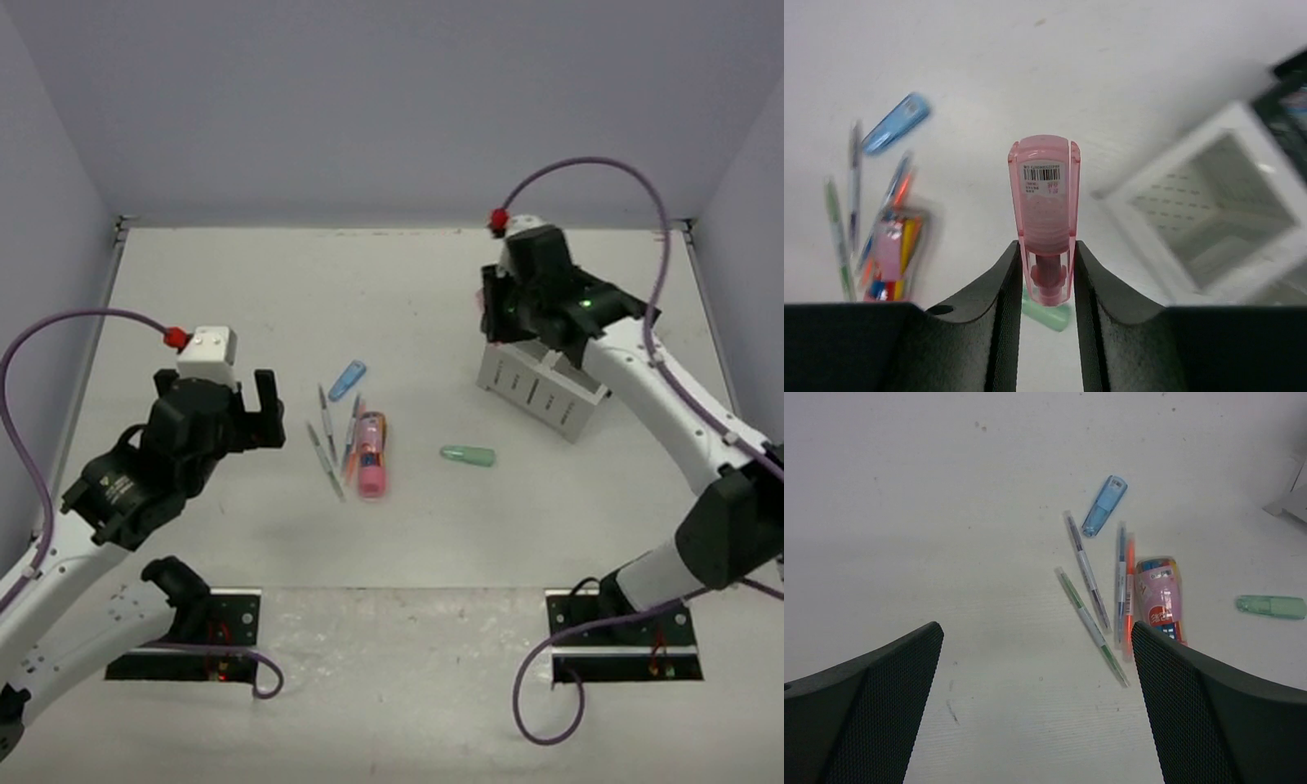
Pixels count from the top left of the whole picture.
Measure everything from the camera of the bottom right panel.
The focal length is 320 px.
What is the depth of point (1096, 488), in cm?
39.8
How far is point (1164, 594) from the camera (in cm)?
33.6
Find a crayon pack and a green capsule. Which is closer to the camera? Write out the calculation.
Crayon pack: at (1158, 596), depth ≈ 33.6 cm
Green capsule: at (1272, 606), depth ≈ 38.2 cm
Depths: 33.6 < 38.2
Answer: crayon pack
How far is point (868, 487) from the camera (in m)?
0.365
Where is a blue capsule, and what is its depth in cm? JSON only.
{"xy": [1104, 506], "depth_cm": 38.2}
